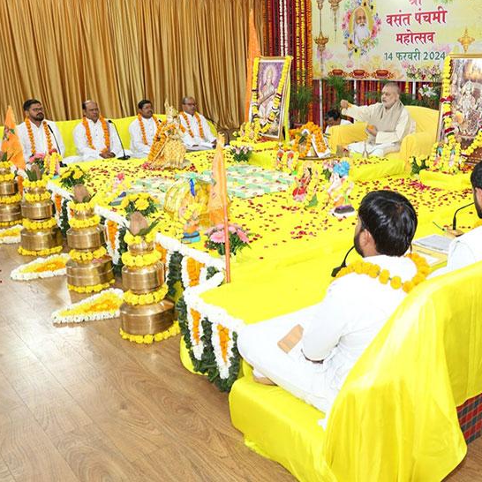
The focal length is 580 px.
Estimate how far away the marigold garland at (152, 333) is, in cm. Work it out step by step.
Opposite edges: (120, 335), (179, 330)
Physical span: about 34.8 cm
Span in pixels = sqrt((179 - 120)^2 + (335 - 330)^2) = 59 px
Depth = focal length * physical span / span in pixels = 580 * 34.8 / 59 = 342.1 cm
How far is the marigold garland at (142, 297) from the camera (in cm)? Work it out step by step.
Opposite edges: (122, 300), (168, 291)
Physical span: about 27.6 cm
Span in pixels = sqrt((168 - 122)^2 + (300 - 291)^2) = 47 px
Depth = focal length * physical span / span in pixels = 580 * 27.6 / 47 = 340.6 cm
